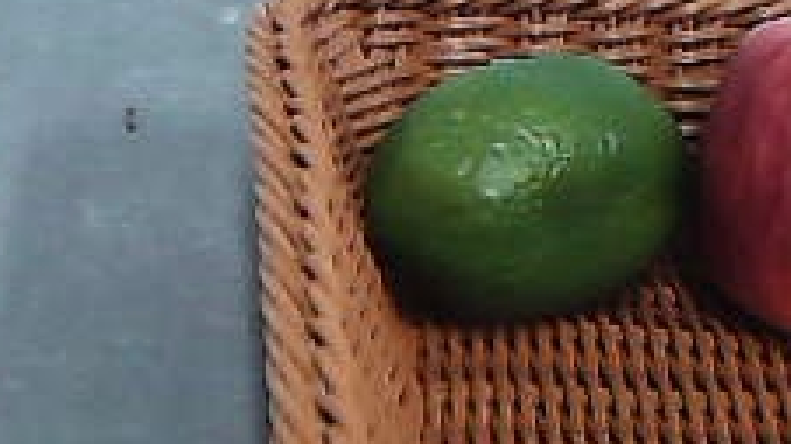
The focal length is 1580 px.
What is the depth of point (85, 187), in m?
0.432
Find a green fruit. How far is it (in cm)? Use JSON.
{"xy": [526, 187], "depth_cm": 33.4}
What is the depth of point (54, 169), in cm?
43.9
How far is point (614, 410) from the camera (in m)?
0.343
